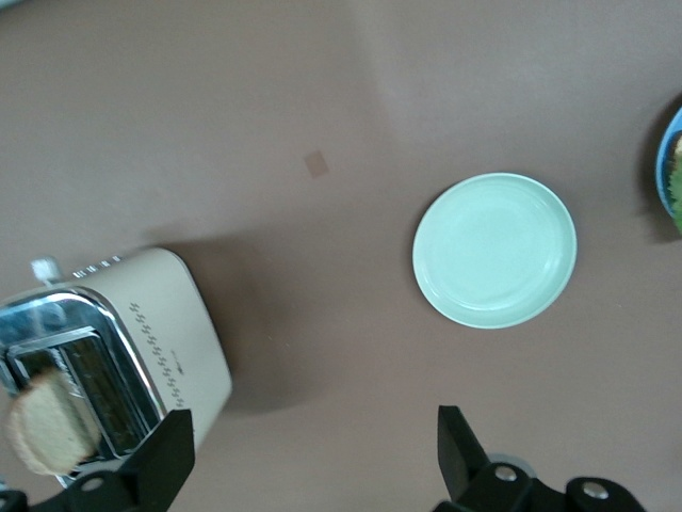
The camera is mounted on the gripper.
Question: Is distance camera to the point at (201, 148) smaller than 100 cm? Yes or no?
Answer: Yes

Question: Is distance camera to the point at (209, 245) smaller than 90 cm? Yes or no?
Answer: Yes

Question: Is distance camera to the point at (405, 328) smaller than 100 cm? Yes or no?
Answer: Yes

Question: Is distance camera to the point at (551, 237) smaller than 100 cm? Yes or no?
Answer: Yes

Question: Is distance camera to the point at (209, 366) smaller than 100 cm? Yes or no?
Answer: Yes

